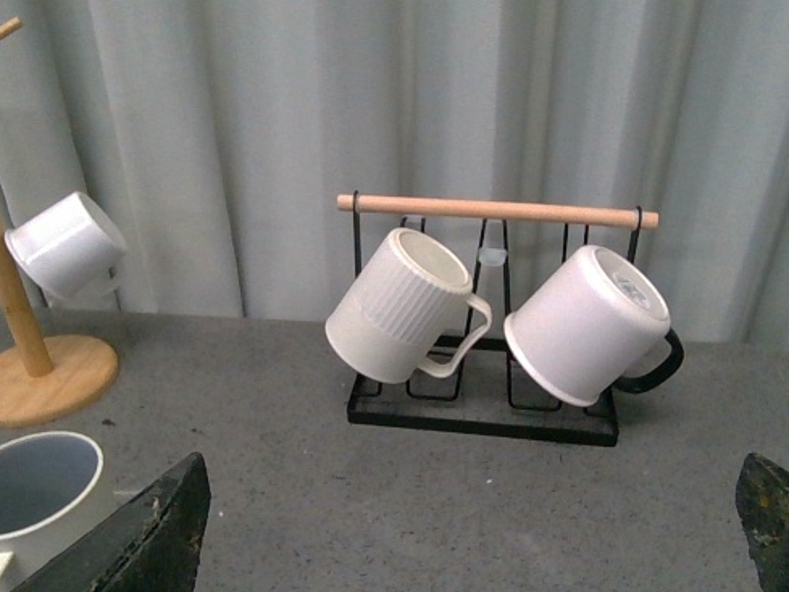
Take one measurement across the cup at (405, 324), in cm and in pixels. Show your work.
Real size ≈ 11.5 cm
Endpoints: (367, 376), (456, 258)
Size in pixels = √((456 - 367)² + (376 - 258)²) = 148 px
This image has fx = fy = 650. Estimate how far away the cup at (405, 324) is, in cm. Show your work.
Distance from the camera = focal length · real size / size in pixels = 650 · 11.5 / 148 = 50.5 cm
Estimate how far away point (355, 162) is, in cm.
59.7
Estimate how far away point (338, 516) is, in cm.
45.7
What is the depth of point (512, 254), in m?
0.612
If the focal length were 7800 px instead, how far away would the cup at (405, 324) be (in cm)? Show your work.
Distance from the camera = focal length · real size / size in pixels = 7800 · 11.5 / 148 = 606.1 cm
